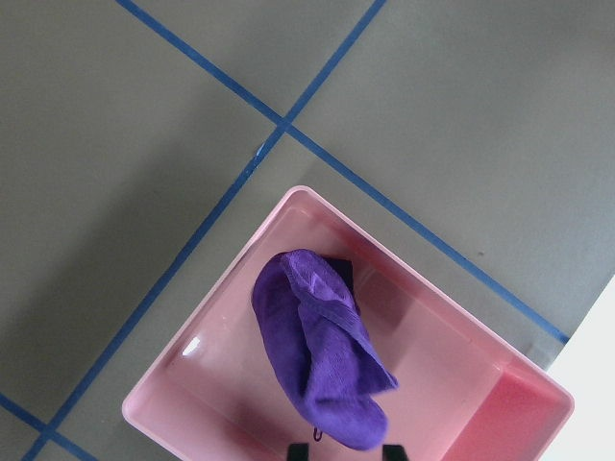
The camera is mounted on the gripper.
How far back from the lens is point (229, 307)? Depth: 46.5 cm.
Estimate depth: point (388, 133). I'd estimate 48.4 cm.
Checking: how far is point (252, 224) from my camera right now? Its depth is about 47.1 cm.
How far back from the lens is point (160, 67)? Roughly 46.2 cm from the viewpoint.
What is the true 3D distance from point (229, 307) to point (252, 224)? Straight line: 9.1 cm.
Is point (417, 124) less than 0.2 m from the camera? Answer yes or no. No.
